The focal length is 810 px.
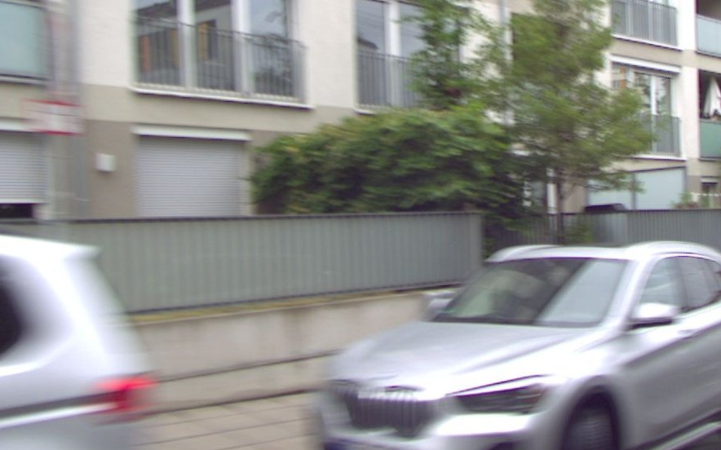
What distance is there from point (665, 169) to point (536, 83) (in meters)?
6.73

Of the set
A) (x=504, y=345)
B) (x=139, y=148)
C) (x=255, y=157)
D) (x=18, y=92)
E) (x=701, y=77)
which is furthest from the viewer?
(x=701, y=77)

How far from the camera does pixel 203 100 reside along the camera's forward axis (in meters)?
12.6

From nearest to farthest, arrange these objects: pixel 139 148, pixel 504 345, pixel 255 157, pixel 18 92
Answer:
pixel 504 345 < pixel 18 92 < pixel 139 148 < pixel 255 157

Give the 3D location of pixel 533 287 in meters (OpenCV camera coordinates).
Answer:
(1.42, 0.49, 6.54)

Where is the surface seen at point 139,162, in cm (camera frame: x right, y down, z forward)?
(-322, -88, 1215)

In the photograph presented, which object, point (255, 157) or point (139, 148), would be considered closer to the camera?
point (139, 148)

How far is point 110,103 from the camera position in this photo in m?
11.7

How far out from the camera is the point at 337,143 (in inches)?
431

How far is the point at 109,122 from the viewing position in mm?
11674

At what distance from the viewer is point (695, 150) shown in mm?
21067

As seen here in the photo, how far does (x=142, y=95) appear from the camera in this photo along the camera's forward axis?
1198cm

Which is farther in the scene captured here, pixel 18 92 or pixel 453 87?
pixel 453 87

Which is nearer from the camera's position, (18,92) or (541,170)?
(18,92)

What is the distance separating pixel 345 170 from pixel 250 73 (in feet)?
10.5

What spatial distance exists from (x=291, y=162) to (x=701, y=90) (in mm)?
14049

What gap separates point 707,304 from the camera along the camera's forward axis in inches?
228

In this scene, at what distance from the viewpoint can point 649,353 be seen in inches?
192

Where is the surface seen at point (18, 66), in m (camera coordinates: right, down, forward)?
(-4.55, -2.03, 11.21)

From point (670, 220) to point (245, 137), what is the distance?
7.00 m

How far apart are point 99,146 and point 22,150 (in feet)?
3.27

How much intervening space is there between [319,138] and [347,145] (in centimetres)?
75

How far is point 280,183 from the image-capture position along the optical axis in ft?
42.7
